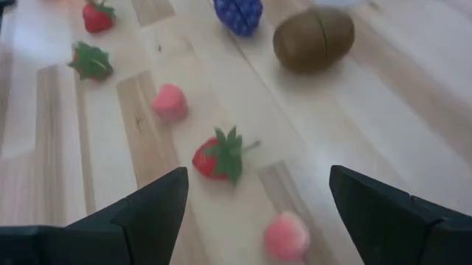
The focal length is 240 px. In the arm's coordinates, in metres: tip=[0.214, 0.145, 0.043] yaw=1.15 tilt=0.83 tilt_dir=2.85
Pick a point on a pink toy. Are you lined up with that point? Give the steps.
Pink toy: pixel (287, 234)
Going straight down, the gripper lands at: (264, 203)
Offset right in the picture ≈ 0.013 m
Offset up in the picture ≈ -0.023 m
Picture right, in the arm's axes = (cos(yaw), sin(yaw)) = (cos(1.15), sin(1.15)) = (0.408, 0.913)
Picture up, in the arm's axes = (-sin(yaw), cos(yaw)) = (-0.913, 0.408)
Move = offset right × picture right + offset up × picture up = 0.013 × (0.408, 0.913) + (-0.023) × (-0.913, 0.408) = (0.026, 0.002) m
Goal = tip + move = (0.214, 0.145) + (0.026, 0.002) = (0.240, 0.147) m
Distance to move = √(0.026² + 0.002²) = 0.026 m
Lined up (within 0.02 m)? 0.026 ≥ 0.02, so no
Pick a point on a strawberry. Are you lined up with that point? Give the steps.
Strawberry: pixel (217, 161)
Going straight down, the gripper lands at: (264, 203)
Offset right in the picture ≈ -0.030 m
Offset up in the picture ≈ 0.024 m
Picture right, in the arm's axes = (cos(yaw), sin(yaw)) = (cos(1.15), sin(1.15)) = (0.408, 0.913)
Picture up, in the arm's axes = (-sin(yaw), cos(yaw)) = (-0.913, 0.408)
Move = offset right × picture right + offset up × picture up = -0.030 × (0.408, 0.913) + 0.024 × (-0.913, 0.408) = (-0.034, -0.018) m
Goal = tip + move = (0.214, 0.145) + (-0.034, -0.018) = (0.180, 0.127) m
Distance to move = √((-0.034)² + (-0.018)²) = 0.038 m
Lined up (within 0.02 m)? 0.038 ≥ 0.02, so no
